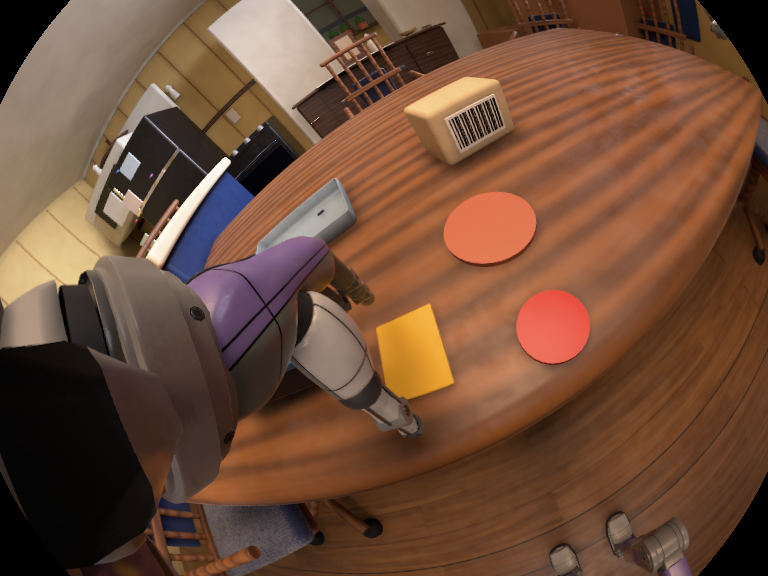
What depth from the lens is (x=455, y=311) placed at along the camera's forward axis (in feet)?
0.723

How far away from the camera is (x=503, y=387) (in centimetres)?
16.6

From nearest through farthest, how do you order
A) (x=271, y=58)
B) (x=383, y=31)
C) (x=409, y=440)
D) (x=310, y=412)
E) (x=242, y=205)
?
(x=409, y=440) → (x=310, y=412) → (x=242, y=205) → (x=271, y=58) → (x=383, y=31)

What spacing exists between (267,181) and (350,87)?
1.302 m

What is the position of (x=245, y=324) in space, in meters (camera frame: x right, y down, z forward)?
(-0.036, 0.009, 0.059)

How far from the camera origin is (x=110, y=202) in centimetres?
141.3

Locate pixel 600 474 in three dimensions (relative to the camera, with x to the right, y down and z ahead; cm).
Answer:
(67.5, 58.1, 43.8)

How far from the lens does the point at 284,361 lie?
72 mm

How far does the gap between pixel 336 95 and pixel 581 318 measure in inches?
104.10

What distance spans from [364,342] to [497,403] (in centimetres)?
12.5

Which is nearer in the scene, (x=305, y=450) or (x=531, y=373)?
(x=531, y=373)

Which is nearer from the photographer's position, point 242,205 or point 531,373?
point 531,373

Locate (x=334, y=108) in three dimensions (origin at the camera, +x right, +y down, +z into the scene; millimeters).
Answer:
(-478, -1733, 2027)

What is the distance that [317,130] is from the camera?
2.141m

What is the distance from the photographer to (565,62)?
0.354 metres

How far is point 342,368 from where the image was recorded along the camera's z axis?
93 millimetres

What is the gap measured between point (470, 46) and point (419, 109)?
3.325 meters

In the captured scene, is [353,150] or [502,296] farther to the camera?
[353,150]

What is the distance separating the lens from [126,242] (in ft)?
7.868

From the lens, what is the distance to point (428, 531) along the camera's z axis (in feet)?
1.997

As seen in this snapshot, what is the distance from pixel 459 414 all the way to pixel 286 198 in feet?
2.196

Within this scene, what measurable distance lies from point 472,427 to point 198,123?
387.2cm

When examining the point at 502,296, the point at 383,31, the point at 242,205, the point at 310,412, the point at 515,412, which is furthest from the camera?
the point at 383,31
